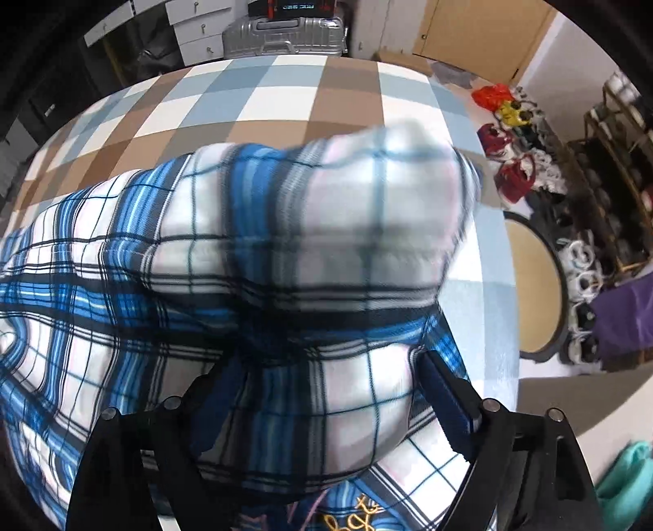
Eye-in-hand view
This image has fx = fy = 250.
The z-distance from the camera to the point at (x=183, y=320) is 97 mm.
Between the point at (x=496, y=178) and the point at (x=194, y=302), the one closer to the camera is the point at (x=194, y=302).
The point at (x=289, y=466) sits 79 mm from the camera.
The point at (x=138, y=185) sits 86 mm from the camera.
The z-distance from the camera to the point at (x=171, y=170) is 88 mm.
From the viewpoint of this photo, the point at (x=229, y=300) is 90 mm away.
The point at (x=229, y=300) lies at a distance from the point at (x=289, y=466) of about 71 mm.
